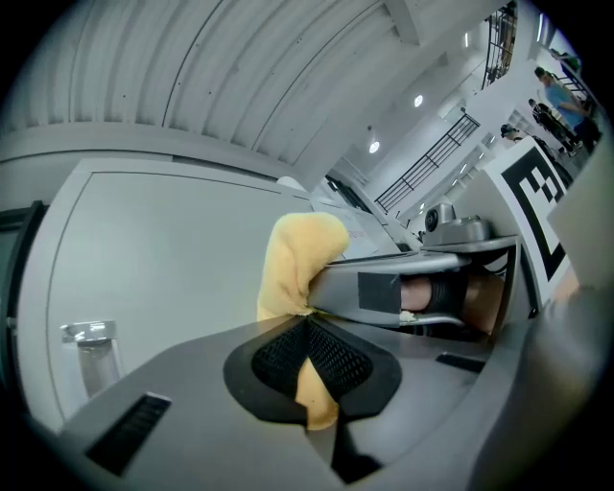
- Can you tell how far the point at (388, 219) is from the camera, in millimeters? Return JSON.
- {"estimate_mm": 1512}
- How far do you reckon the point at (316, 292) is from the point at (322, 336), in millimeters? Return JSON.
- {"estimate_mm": 28}
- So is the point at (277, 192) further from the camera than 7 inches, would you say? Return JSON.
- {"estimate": true}
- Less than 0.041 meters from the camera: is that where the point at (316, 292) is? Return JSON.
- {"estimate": false}
